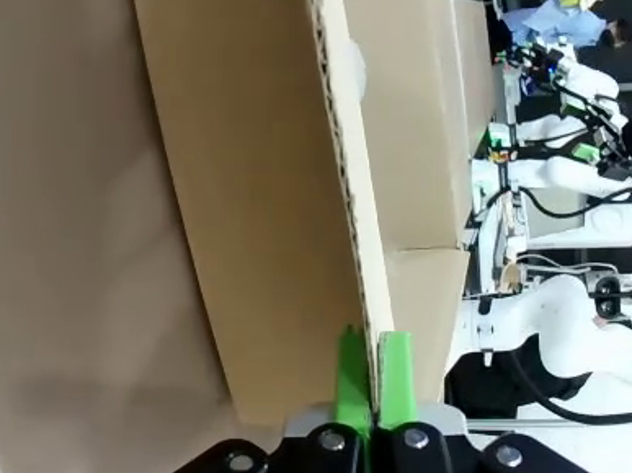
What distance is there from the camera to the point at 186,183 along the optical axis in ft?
0.84

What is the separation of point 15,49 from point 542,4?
3229 millimetres

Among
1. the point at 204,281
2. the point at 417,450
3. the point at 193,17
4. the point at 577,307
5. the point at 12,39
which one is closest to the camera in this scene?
the point at 417,450

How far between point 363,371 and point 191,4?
16.2cm

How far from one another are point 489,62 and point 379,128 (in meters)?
2.68

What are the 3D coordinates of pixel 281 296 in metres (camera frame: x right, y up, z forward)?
(-0.015, -0.026, 0.253)

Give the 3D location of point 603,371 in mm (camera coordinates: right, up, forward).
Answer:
(588, -284, 1103)

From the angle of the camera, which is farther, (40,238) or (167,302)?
(167,302)

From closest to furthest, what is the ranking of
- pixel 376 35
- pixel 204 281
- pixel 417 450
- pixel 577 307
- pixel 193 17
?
pixel 417 450 < pixel 193 17 < pixel 204 281 < pixel 376 35 < pixel 577 307

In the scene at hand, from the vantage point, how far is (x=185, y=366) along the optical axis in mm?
278

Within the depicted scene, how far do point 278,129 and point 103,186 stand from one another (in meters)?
0.08

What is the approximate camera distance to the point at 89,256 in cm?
22.3

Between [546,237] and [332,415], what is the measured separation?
4152 mm

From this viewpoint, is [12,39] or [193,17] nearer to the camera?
[12,39]

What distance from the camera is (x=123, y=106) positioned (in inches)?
9.64

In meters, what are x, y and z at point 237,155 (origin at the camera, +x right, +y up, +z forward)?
(-0.032, 0.032, 0.237)

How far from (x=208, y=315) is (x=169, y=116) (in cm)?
10.1

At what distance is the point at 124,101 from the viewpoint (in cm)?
24.6

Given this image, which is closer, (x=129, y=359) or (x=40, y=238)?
(x=40, y=238)

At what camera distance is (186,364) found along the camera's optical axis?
28.0 centimetres

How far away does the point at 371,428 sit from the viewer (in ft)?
0.40

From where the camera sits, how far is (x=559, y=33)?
2812 mm

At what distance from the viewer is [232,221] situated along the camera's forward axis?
25.2 centimetres
